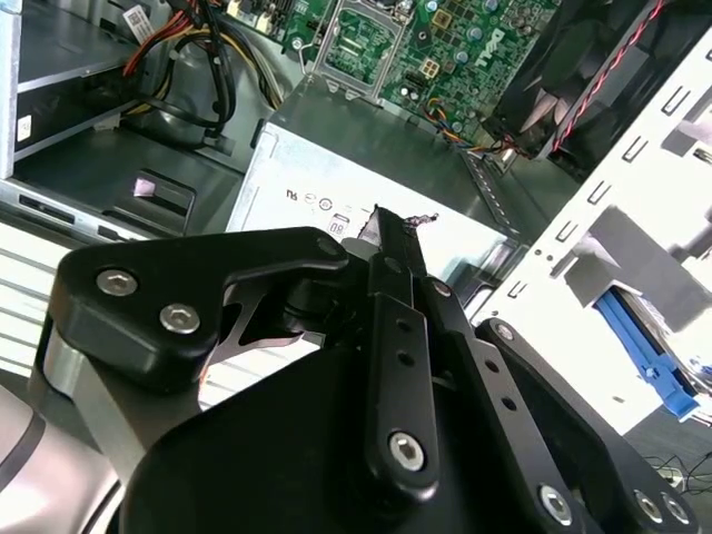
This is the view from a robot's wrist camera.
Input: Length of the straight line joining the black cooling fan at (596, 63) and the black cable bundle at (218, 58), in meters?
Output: 0.239 meters
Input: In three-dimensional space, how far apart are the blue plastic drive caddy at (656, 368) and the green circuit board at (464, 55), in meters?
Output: 0.256 meters
